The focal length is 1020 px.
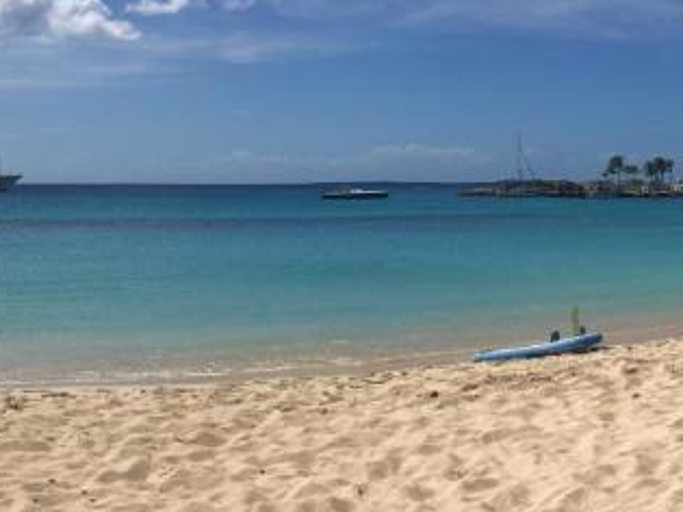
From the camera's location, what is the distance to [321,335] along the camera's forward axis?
14.0 meters

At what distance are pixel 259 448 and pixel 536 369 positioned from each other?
3.61 meters

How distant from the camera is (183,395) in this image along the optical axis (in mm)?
8699

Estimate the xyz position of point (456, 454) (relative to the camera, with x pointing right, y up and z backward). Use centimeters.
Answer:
(69, -120, -629)

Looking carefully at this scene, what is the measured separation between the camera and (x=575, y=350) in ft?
36.7

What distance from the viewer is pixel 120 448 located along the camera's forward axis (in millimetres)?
6621

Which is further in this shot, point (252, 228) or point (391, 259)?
point (252, 228)

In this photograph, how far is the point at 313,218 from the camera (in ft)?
229

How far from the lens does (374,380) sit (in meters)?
9.45

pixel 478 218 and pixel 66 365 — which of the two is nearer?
pixel 66 365

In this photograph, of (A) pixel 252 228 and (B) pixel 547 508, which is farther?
(A) pixel 252 228

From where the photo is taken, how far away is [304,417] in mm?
7611

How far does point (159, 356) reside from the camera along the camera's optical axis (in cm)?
1227

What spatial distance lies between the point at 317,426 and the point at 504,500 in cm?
217

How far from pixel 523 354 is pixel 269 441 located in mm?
4500

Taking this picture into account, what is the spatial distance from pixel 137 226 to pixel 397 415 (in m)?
49.9

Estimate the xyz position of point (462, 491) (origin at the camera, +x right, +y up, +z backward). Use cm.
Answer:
(64, -127, -558)

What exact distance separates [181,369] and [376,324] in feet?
14.7

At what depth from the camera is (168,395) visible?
8.70m

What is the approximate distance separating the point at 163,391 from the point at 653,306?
1075 cm

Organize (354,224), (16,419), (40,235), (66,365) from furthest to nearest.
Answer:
(354,224)
(40,235)
(66,365)
(16,419)

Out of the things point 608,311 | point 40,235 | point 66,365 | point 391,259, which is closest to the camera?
point 66,365

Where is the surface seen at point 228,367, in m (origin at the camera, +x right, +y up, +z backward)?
(-1.28, -1.25, -11.44)
